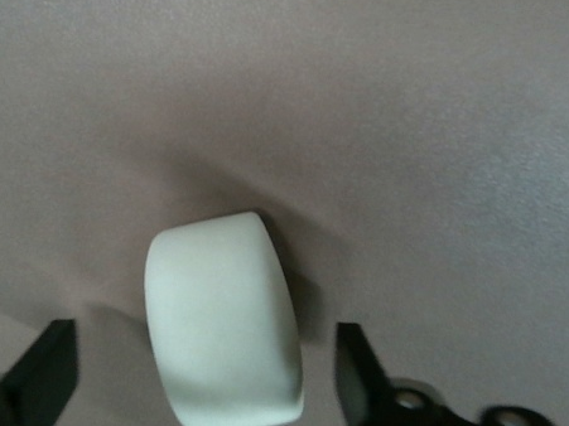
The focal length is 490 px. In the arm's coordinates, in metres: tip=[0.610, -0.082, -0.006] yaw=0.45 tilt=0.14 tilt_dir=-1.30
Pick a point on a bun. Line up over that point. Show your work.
Bun: at (225, 342)
Going straight down, the gripper lands at: (205, 355)
Error right in the image ≈ 0.009 m
Error up in the image ≈ 0.029 m
Image right, in the arm's axes = (cos(yaw), sin(yaw)) = (cos(0.45), sin(0.45)) = (0.900, 0.435)
Image up, in the arm's axes = (-sin(yaw), cos(yaw)) = (-0.435, 0.900)
Move = error right × image right + error up × image up = 0.009 × (0.900, 0.435) + 0.029 × (-0.435, 0.900) = (-0.005, 0.030) m
New position = tip + move = (0.610, -0.082) + (-0.005, 0.030) = (0.605, -0.052) m
Distance to move = √((-0.005)² + 0.030²) = 0.030 m
Lined up already (within 0.02 m)? 0.030 ≥ 0.02, so no
